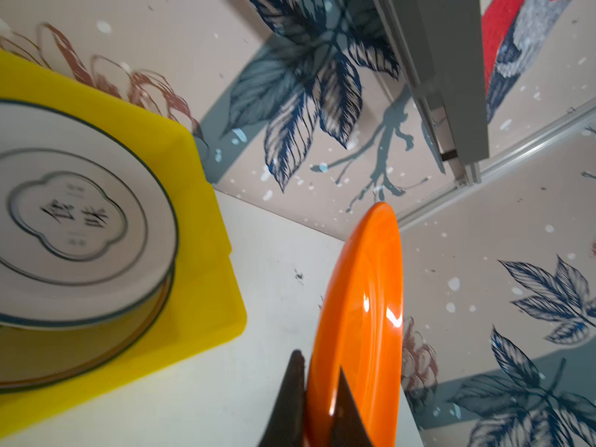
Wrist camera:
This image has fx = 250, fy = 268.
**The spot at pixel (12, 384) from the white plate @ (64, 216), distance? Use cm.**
11.0

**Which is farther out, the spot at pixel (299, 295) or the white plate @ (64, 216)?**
spot at pixel (299, 295)

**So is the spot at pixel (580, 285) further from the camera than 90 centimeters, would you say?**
Nope

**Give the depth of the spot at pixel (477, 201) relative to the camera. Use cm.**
69.0

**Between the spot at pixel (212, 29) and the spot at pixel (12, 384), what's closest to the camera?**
spot at pixel (12, 384)

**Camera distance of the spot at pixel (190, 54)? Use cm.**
30.3

